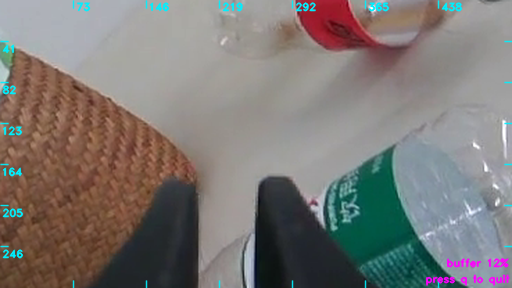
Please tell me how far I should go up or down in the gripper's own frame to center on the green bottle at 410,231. down by 0.082 meters
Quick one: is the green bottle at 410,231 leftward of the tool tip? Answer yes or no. no
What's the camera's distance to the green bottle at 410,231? 0.254 meters
